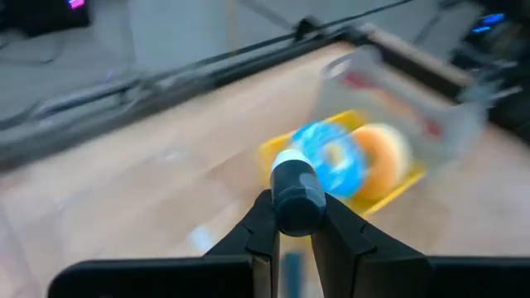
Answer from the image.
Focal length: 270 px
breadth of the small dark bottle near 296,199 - 1.7 cm
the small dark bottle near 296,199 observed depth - 8.2 cm
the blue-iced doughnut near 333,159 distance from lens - 25.8 cm
